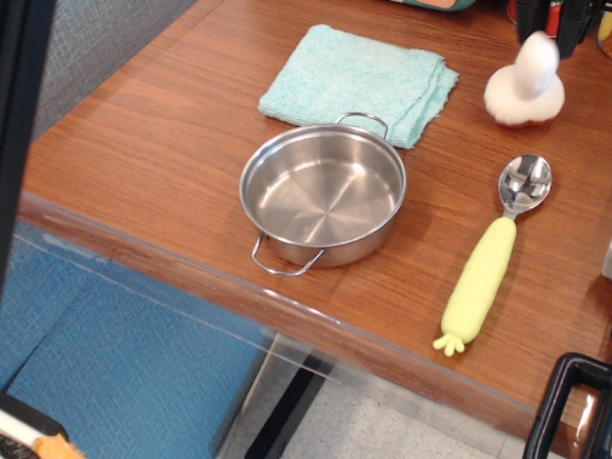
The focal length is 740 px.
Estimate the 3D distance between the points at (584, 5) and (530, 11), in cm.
3.6
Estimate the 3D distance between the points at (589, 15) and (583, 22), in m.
0.006
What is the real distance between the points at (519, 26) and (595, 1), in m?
0.054
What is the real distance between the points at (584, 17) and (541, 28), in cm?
4.9
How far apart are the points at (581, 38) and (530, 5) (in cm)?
3.7
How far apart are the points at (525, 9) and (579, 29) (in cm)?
3.6
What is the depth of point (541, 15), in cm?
47.1
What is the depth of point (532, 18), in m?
0.460
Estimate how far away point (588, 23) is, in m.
0.437
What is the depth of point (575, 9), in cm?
43.5
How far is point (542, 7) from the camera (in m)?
0.468
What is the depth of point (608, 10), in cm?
43.4
